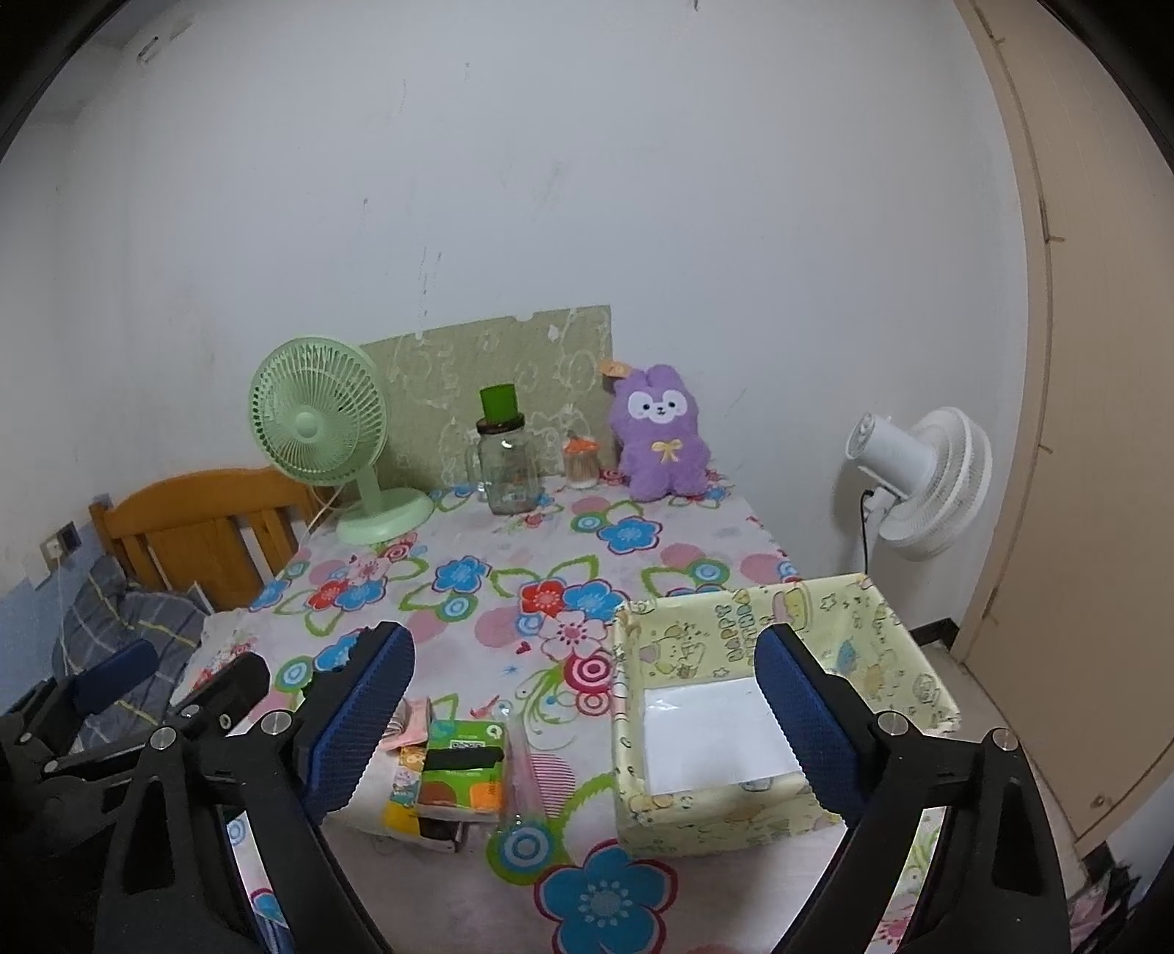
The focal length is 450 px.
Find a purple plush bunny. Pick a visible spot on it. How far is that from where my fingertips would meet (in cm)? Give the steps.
Where the fingertips would meet: pixel (587, 627), depth ≈ 12.9 cm
Purple plush bunny: pixel (654, 412), depth ≈ 65.5 cm
Forward = object depth − fingertip depth = 65.5 − 12.9 = 52.6 cm
Right of the fingertips ≈ 10.3 cm
Down from the fingertips ≈ -17.1 cm
Distance = √(forward² + right² + down²) = √(52.6² + 10.3² + (-17.1)²) = 56.3 cm
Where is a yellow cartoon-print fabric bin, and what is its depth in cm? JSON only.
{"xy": [698, 637], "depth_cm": 30.6}
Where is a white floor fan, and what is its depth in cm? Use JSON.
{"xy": [931, 472], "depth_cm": 59.5}
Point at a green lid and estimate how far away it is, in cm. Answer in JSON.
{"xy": [499, 398], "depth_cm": 60.9}
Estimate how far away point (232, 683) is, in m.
0.11
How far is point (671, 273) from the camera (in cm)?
65.6
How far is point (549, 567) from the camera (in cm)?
53.1
